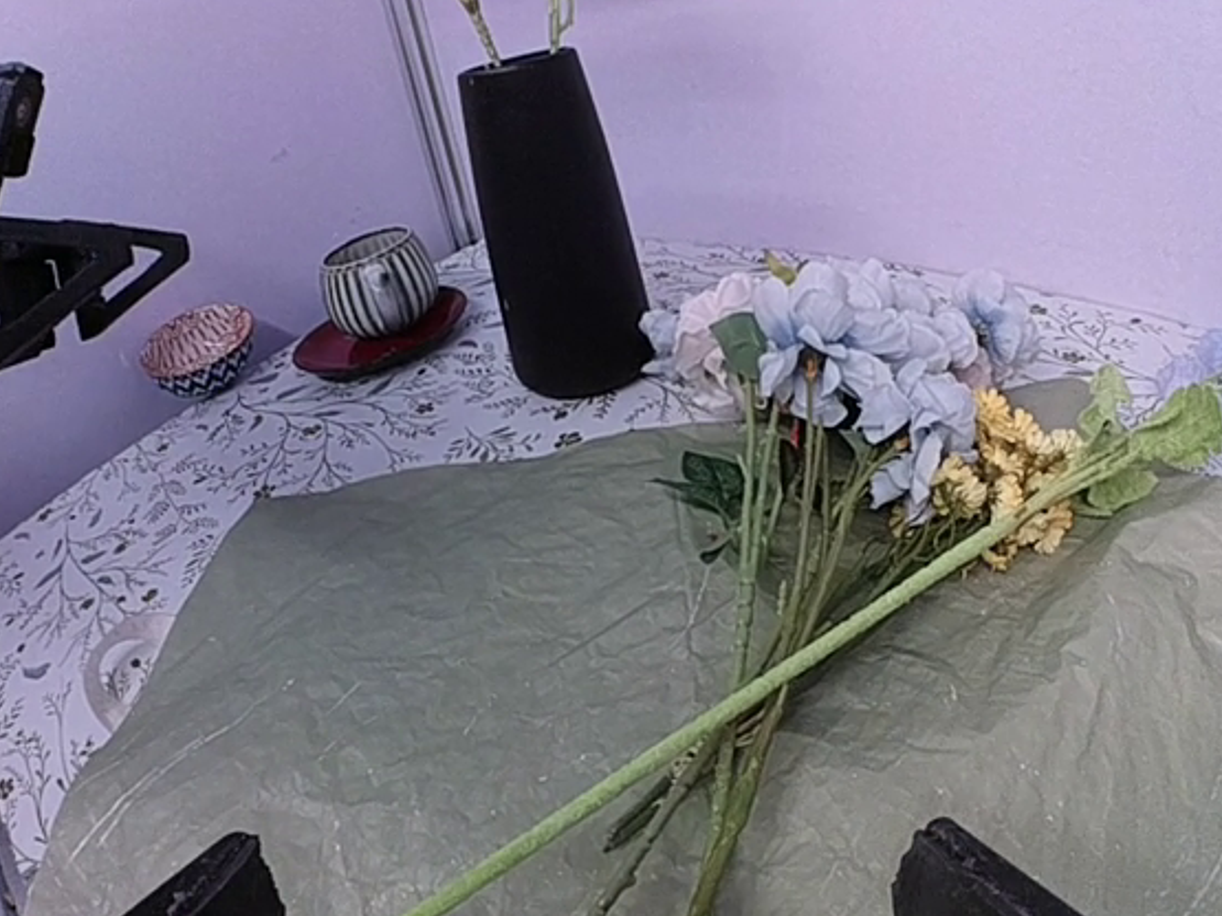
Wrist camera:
(1) If we moved the small patterned bowl at pixel (x=194, y=355) instead of the camera, which way sideways would it need to go to be horizontally centred in the photo?
A) left
B) right
Solution: B
(2) Which horizontal direction should the red saucer at pixel (x=333, y=355) be moved so that it is in the centre of the image, not off to one side?
A) right
B) left
Solution: A
(3) To get to the red saucer at pixel (x=333, y=355), must the vase move right or left in the picture?
A) right
B) left
Solution: B
(4) The striped cup stays put; if you carried the vase there, would you move it right or left across the image?
A) right
B) left
Solution: B
(5) is a 20 cm opening between the fingers too small for the vase?
A) No
B) Yes
Solution: A
